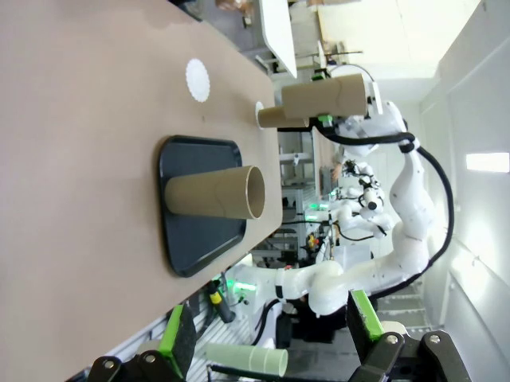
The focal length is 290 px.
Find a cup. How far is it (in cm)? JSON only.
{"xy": [231, 192], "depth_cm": 42.2}
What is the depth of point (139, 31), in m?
0.390
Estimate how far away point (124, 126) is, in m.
0.390
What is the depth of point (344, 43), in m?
3.591
